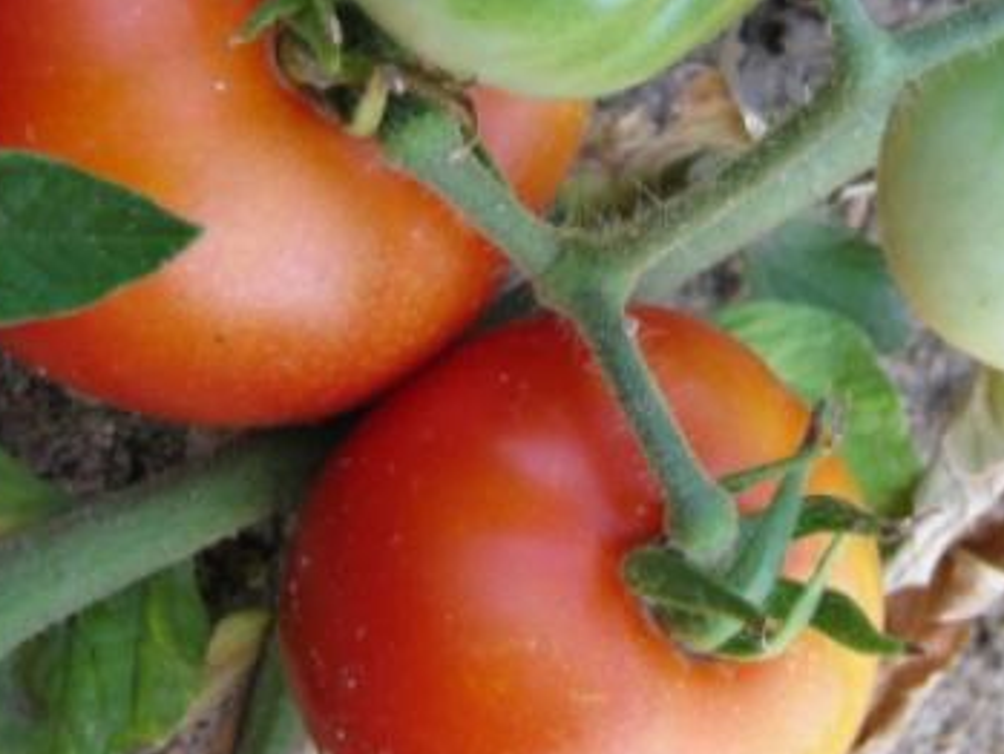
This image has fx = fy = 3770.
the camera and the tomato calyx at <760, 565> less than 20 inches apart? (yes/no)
yes
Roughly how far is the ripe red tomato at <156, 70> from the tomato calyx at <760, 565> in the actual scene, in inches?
about 3.2 inches
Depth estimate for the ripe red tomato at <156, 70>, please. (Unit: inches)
about 15.3 inches
